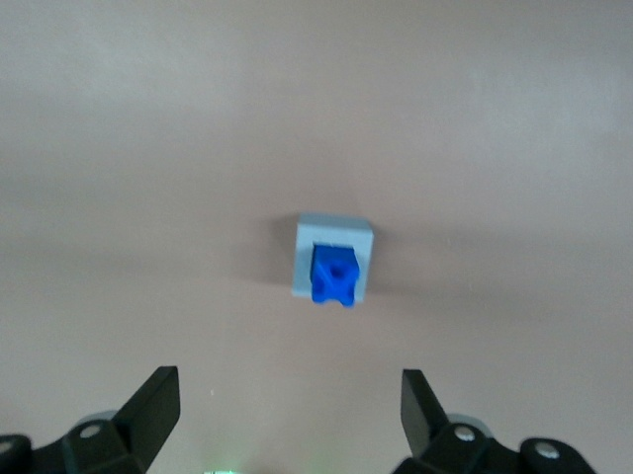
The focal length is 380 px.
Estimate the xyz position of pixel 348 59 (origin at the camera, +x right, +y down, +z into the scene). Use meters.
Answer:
(0.035, -0.224, 0.478)

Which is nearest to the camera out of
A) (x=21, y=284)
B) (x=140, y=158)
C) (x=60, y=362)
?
(x=140, y=158)

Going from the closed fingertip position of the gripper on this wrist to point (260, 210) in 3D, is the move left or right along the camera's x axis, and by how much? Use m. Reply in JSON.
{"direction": "left", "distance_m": 0.073}

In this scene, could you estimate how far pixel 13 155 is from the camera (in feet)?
1.628

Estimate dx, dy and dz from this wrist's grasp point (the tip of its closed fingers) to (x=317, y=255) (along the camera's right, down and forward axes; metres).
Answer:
(0.006, -0.034, 0.272)

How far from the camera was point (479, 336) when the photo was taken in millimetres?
584

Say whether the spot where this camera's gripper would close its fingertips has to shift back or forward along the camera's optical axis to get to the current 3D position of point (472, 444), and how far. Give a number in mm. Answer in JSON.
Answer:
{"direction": "back", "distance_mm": 64}

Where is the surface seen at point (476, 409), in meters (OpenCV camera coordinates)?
(0.255, 0.282, 0.620)

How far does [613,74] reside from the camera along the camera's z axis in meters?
0.490

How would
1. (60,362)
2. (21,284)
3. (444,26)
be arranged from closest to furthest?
(444,26) → (21,284) → (60,362)

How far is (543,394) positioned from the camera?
2.019 ft

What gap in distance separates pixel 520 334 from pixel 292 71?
1.671 feet

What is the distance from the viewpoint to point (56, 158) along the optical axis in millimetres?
499

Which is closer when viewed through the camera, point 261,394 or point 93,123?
point 93,123

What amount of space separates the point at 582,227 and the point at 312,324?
41.6 centimetres

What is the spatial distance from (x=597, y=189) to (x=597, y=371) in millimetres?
300

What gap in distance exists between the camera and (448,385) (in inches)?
23.90

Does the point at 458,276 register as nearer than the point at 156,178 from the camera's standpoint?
No

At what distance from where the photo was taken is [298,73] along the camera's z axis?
18.90 inches

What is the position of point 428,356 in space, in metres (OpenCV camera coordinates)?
(0.168, 0.186, 0.592)

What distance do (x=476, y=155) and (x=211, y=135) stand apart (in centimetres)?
35.4

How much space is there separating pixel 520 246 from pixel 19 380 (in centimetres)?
78.3

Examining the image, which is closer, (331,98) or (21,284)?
(331,98)

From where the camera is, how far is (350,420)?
2.035ft

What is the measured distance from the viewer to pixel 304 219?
1.588 ft

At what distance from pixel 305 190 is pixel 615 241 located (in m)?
0.456

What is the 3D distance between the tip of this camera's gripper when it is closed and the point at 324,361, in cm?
45.7
